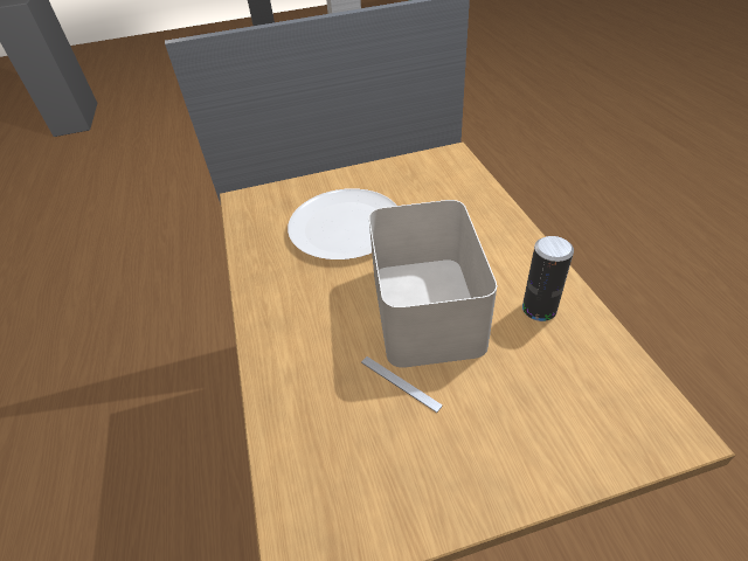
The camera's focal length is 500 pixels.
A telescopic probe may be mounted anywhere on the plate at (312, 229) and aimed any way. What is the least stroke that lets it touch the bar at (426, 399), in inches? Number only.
8
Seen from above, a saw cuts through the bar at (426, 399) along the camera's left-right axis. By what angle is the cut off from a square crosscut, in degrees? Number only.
46
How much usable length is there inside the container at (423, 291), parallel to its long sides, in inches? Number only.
9
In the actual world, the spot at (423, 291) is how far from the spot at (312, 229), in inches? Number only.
11
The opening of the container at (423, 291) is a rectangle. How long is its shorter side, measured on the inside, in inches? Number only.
6
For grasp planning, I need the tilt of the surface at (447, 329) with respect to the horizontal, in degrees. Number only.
90
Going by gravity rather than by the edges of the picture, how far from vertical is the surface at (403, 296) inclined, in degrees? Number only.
90
